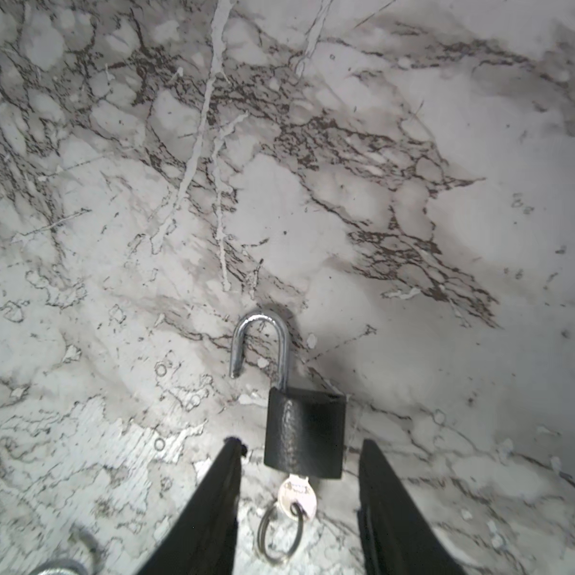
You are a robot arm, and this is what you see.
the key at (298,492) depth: 5 inches
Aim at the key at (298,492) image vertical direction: down
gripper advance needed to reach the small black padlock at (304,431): 1 inch
